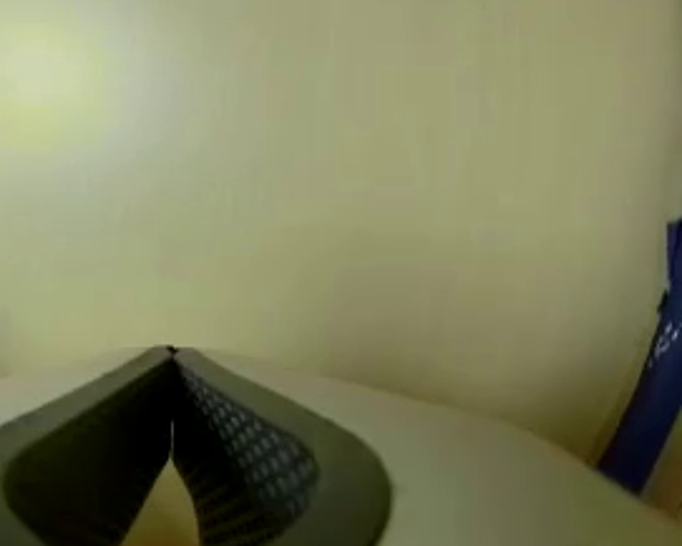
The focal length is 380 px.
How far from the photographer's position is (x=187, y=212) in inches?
12.15

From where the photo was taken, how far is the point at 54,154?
276 mm

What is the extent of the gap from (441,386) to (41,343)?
39.7cm

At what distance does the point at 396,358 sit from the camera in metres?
0.37

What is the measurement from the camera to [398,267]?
34.4 cm

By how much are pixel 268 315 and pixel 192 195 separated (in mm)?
125

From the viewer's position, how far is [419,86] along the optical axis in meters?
0.30

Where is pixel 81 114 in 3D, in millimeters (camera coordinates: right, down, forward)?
(-230, -137, 269)

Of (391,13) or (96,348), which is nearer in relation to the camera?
(391,13)

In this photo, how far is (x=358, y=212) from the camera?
12.84 inches

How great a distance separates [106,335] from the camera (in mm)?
335

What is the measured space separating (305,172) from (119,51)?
203 mm

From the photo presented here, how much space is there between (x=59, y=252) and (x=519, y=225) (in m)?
0.42

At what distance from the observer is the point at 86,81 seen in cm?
26.0

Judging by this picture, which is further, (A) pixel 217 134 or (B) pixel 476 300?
(B) pixel 476 300

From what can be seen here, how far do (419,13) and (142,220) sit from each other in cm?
30.3

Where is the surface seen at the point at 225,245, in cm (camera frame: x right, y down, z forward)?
(-9.6, -2.1, 32.1)

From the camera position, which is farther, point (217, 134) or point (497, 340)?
point (497, 340)

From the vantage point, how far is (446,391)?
383mm

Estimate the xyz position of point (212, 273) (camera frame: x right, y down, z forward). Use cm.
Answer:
(-10.9, 0.3, 32.6)

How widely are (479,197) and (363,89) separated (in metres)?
0.13
